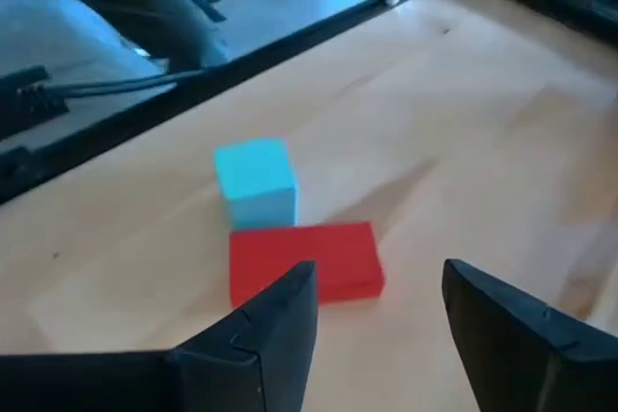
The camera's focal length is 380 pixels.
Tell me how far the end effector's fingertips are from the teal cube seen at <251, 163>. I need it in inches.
3.1
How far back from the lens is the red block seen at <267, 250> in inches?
6.0
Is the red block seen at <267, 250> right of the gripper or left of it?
left
